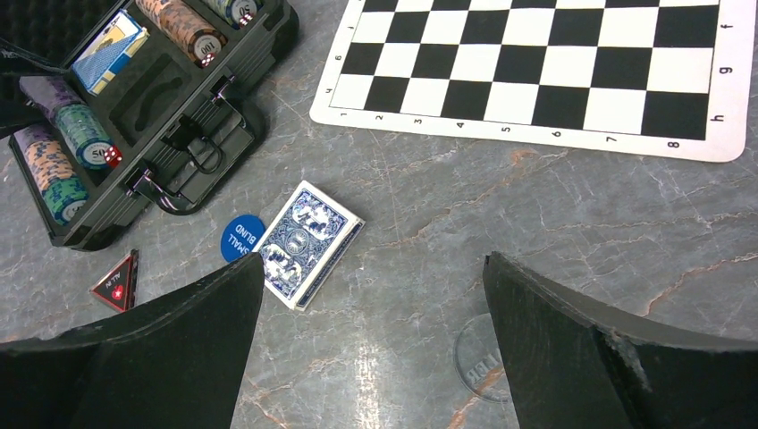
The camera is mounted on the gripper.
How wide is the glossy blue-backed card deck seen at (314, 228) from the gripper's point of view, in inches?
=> 3.5 in wide.
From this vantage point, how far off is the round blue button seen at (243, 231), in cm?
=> 35.9 cm or so.
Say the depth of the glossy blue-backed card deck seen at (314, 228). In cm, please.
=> The glossy blue-backed card deck seen at (314, 228) sits about 31.7 cm away.
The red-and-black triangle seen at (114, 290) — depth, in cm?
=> Somewhere near 38.9 cm.
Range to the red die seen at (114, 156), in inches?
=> It's roughly 15.3 in from the lens.
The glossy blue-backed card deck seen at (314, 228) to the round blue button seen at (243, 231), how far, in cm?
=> Straight line: 8.4 cm.
